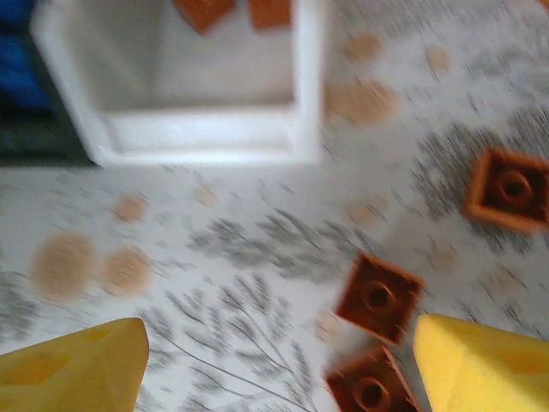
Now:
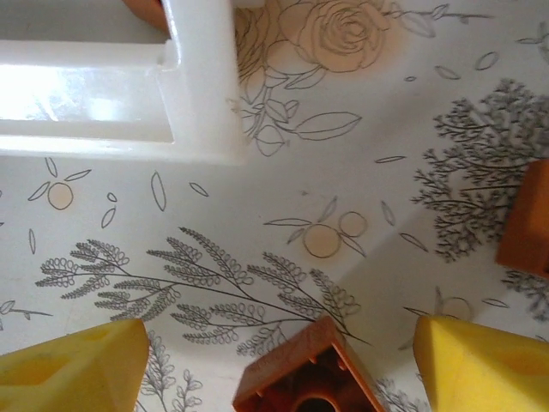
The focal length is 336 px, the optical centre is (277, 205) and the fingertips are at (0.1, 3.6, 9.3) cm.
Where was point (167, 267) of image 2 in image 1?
[267, 232]
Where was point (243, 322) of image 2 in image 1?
[315, 263]
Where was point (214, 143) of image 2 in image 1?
[307, 151]
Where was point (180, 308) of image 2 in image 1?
[277, 257]
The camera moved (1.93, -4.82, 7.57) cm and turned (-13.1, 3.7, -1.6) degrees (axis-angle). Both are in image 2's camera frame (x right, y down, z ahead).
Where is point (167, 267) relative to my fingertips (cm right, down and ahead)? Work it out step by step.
In image 1: (267, 232)
Lens distortion: small
Corrected for the turn = (267, 232) rotated by (13.1, -3.7, 1.6) degrees = (245, 154)
Shift in y = 154 - 267 = -113 px
Pixels from centre = 154 - 205 = -51 px
Depth = (focal length × move down - pixels from centre × move ahead) / shift = (336 × (-4.82) - (-51) × 7.57) / (-113) = (-1619.52 - (-386.07)) / (-113) = -1233.45 / (-113) = 10.9 cm
Right of the camera = (x - centre x) × depth / focal length = (167 - 277) × 10.9 / 336 = -3.6 cm
Down from the camera = (y - centre y) × depth / focal length = (267 - 205) × 10.9 / 336 = 2.0 cm
From the fingertips = (right, down, depth) - fingertips = (-3.6, 2.0, 10.9) - (0.1, 3.6, 9.3) = (-3.7, -1.6, 1.6) cm
Between the fingers? no
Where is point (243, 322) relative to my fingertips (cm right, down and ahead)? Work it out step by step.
In image 1: (315, 263)
Lens distortion: small
Corrected for the turn = (315, 263) rotated by (13.1, -3.7, 1.6) degrees = (292, 186)
Shift in y = 186 - 322 = -136 px
Pixels from centre = 186 - 205 = -19 px
Depth = (focal length × move down - pixels from centre × move ahead) / shift = (336 × (-4.82) - (-19) × 7.57) / (-136) = (-1619.52 - (-143.83)) / (-136) = -1475.69 / (-136) = 10.9 cm
Right of the camera = (x - centre x) × depth / focal length = (243 - 277) × 10.9 / 336 = -1.1 cm
Down from the camera = (y - centre y) × depth / focal length = (322 - 205) × 10.9 / 336 = 3.8 cm
From the fingertips = (right, down, depth) - fingertips = (-1.1, 3.8, 10.9) - (0.1, 3.6, 9.3) = (-1.2, 0.2, 1.6) cm
Between the fingers? maybe
